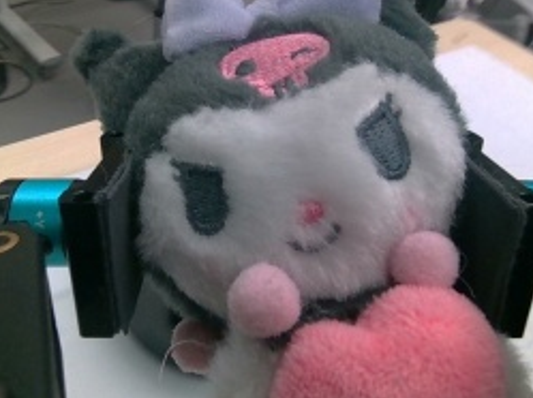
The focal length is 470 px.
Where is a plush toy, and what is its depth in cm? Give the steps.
Location: (283, 112)
Opposite edges: (140, 250), (463, 141)
Apparent span = √((463 - 140)² + (250 - 141)²) = 341 px
Real span ≈ 6.1 cm
Distance = focal length × real span / apparent span = 470 × 6.1 / 341 = 8.4 cm
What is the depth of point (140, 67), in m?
0.097
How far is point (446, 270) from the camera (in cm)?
7.2
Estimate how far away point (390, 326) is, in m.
0.063
